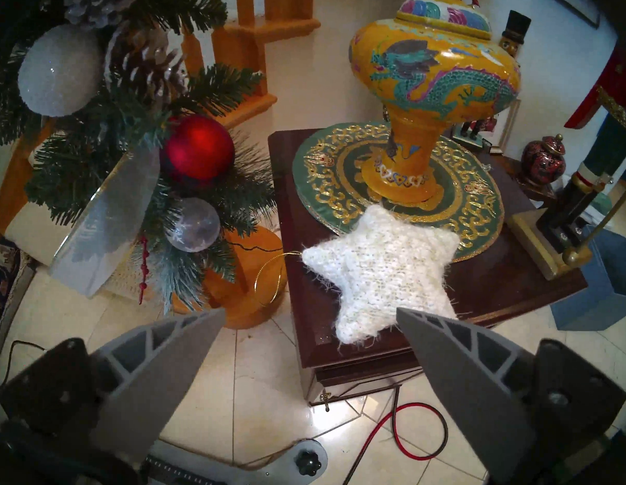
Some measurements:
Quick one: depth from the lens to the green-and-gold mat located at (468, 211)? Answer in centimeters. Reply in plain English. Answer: The depth of the green-and-gold mat located at (468, 211) is 26.9 centimeters.
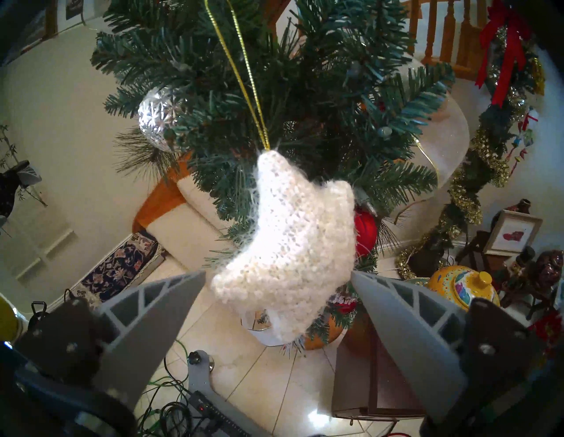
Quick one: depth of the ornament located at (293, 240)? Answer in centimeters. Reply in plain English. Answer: The depth of the ornament located at (293, 240) is 11.1 centimeters.
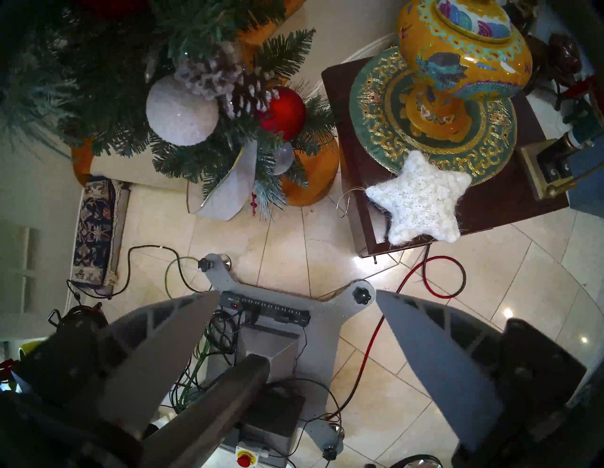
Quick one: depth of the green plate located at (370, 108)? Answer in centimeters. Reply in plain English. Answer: The depth of the green plate located at (370, 108) is 32.7 centimeters.
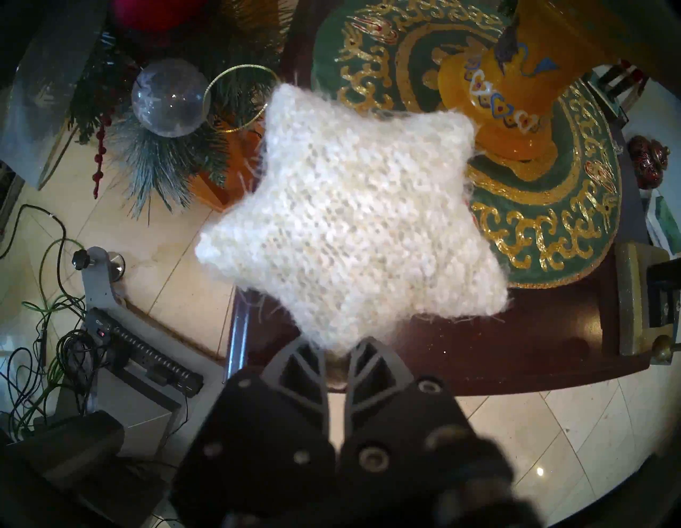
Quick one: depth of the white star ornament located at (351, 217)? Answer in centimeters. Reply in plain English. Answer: The depth of the white star ornament located at (351, 217) is 7.6 centimeters.
